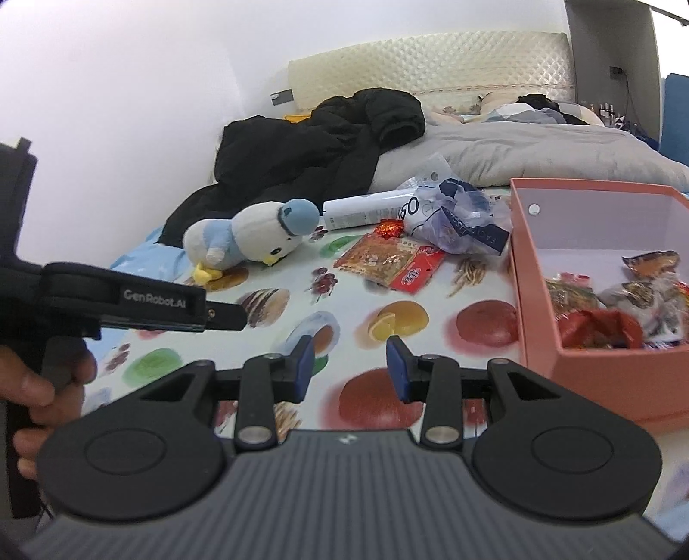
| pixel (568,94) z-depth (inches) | 54 |
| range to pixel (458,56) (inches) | 59 |
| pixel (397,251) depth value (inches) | 20 |
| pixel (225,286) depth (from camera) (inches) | 21 |
